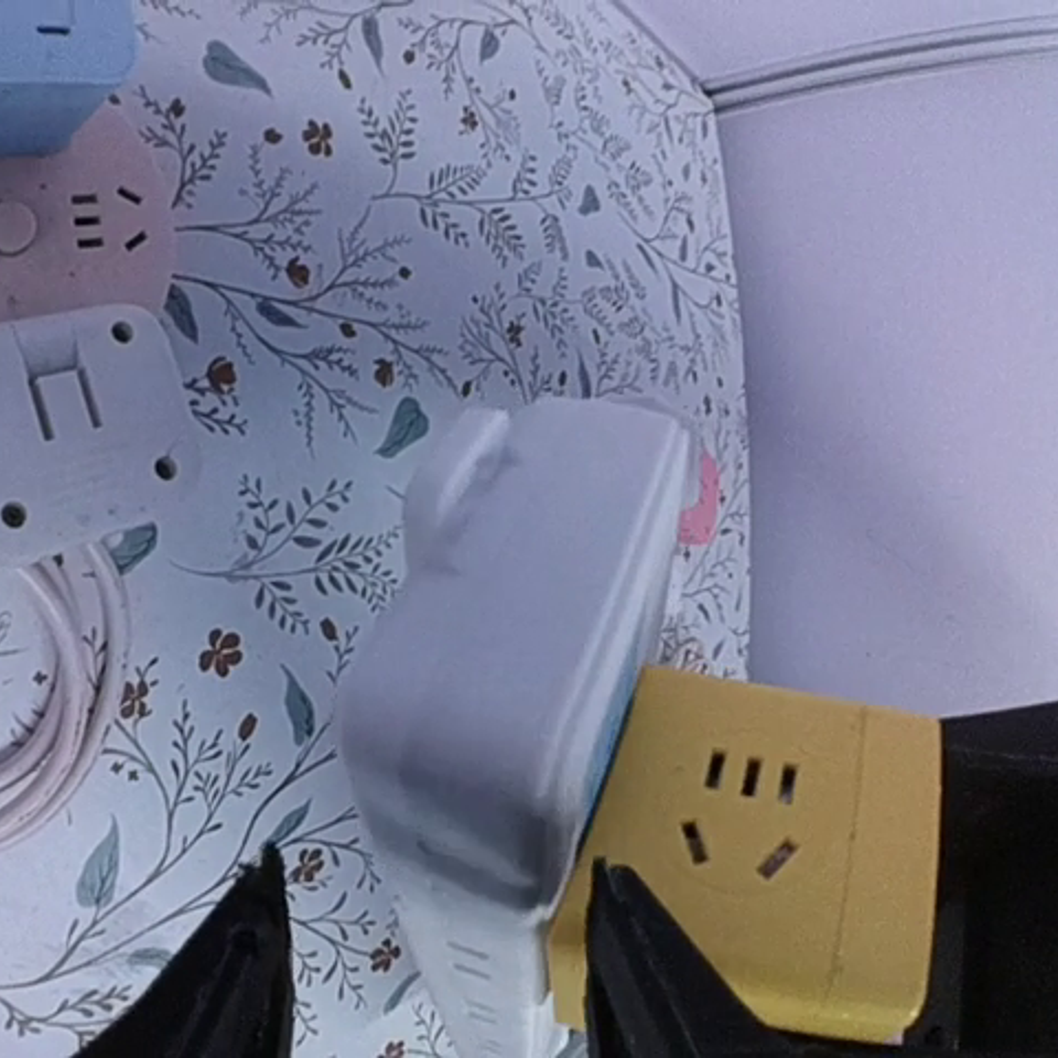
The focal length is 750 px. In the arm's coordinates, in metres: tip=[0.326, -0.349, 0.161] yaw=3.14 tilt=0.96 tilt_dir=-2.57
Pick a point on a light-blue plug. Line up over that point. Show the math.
Light-blue plug: pixel (25, 71)
Spot straight below the gripper: (434, 897)
Error right in the image: about -0.035 m
Error up in the image: about 0.146 m
Image right, in the arm's axes = (cos(yaw), sin(yaw)) = (cos(3.14), sin(3.14)) = (-1.000, 0.002)
Image up, in the arm's axes = (-sin(yaw), cos(yaw)) = (-0.002, -1.000)
Move = error right * image right + error up * image up = -0.035 * (-1.000, 0.002) + 0.146 * (-0.002, -1.000) = (0.035, -0.146) m
Target = tip + move = (0.326, -0.349) + (0.035, -0.146) = (0.361, -0.495) m
Distance to move = sqrt(0.035^2 + (-0.146)^2) = 0.150 m
Lined up before the move (within 0.02 m)? 0.150 >= 0.02, so no
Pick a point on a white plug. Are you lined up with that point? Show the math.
White plug: pixel (54, 417)
Spot straight below the gripper: (434, 897)
Error right in the image: about -0.010 m
Error up in the image: about 0.076 m
Image right, in the arm's axes = (cos(yaw), sin(yaw)) = (cos(3.14), sin(3.14)) = (-1.000, 0.002)
Image up, in the arm's axes = (-sin(yaw), cos(yaw)) = (-0.002, -1.000)
Move = error right * image right + error up * image up = -0.010 * (-1.000, 0.002) + 0.076 * (-0.002, -1.000) = (0.010, -0.076) m
Target = tip + move = (0.326, -0.349) + (0.010, -0.076) = (0.336, -0.425) m
Distance to move = sqrt(0.010^2 + (-0.076)^2) = 0.077 m
Lined up (within 0.02 m)? 0.077 >= 0.02, so no
